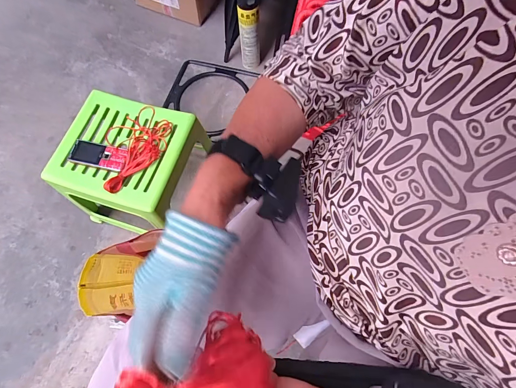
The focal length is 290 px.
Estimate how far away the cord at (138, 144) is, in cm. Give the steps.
Opposite edges: (103, 185), (172, 128)
Actual size across the view ~ 19.9 cm
Apparent size = sqrt((172 - 103)**2 + (185 - 128)**2) = 89 px
Distance from the camera = focal length * actual size / apparent size = 290 * 19.9 / 89 = 64.8 cm
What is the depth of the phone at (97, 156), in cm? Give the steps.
Opposite edges: (70, 150), (125, 161)
Actual size across the view ~ 12.3 cm
Apparent size = sqrt((125 - 70)**2 + (161 - 150)**2) = 56 px
Distance from the camera = focal length * actual size / apparent size = 290 * 12.3 / 56 = 63.7 cm
